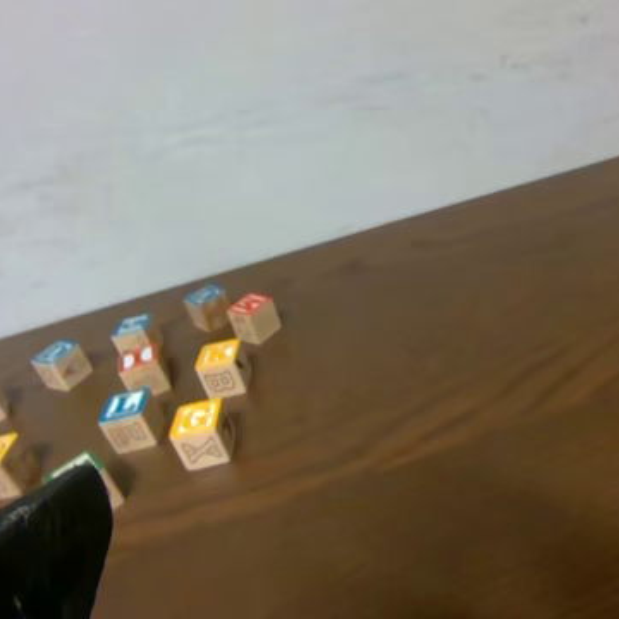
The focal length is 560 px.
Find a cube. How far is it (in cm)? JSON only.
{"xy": [202, 430], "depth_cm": 34.2}
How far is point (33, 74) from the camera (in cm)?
49.1
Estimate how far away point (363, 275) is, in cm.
54.0
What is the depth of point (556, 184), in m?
0.636
